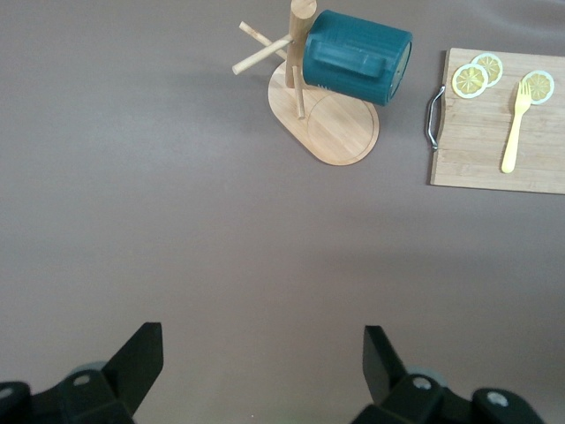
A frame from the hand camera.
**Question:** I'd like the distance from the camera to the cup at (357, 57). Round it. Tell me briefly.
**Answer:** In camera coordinates, the cup at (357, 57) has a depth of 33 centimetres.

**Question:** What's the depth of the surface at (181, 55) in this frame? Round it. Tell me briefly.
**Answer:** In camera coordinates, the surface at (181, 55) has a depth of 60 centimetres.

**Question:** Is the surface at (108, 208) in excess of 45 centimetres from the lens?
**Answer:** yes

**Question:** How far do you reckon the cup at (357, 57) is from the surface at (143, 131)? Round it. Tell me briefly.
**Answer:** The distance of the cup at (357, 57) from the surface at (143, 131) is about 43 centimetres.

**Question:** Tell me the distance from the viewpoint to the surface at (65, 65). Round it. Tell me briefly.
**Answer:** The distance from the camera to the surface at (65, 65) is 60 centimetres.

